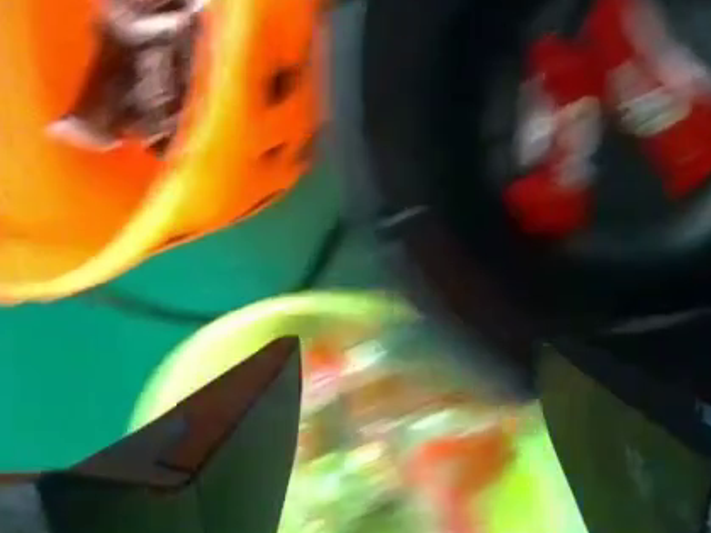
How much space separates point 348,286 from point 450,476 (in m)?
0.116

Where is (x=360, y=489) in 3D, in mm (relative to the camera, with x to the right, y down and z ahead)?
(2, 86, 213)

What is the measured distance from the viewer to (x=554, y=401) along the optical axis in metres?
0.096

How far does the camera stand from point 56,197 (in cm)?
24.3

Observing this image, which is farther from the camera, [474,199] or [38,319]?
[38,319]

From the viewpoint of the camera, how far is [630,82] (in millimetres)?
216

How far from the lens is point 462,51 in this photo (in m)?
0.211

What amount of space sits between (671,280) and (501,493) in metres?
0.103

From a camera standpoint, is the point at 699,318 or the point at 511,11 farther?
the point at 511,11

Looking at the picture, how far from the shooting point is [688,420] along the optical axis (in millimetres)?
68

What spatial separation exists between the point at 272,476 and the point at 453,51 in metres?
0.172

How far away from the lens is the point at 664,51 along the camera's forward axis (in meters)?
0.211

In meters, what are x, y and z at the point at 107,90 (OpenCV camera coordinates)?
(-0.124, -0.088, 0.280)

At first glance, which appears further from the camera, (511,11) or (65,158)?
(65,158)

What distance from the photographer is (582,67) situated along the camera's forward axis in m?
0.220

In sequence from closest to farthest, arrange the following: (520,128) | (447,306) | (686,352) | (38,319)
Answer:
1. (447,306)
2. (686,352)
3. (520,128)
4. (38,319)

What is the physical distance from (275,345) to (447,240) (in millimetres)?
85

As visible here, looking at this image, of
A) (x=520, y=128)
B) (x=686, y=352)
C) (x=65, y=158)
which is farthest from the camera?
(x=65, y=158)

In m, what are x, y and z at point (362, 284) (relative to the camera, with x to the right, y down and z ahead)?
(0.004, 0.009, 0.283)

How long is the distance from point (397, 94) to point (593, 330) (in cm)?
10.4

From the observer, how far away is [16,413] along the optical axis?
1.209 feet

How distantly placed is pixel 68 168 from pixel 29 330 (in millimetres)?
147

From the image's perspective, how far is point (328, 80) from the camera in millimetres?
136
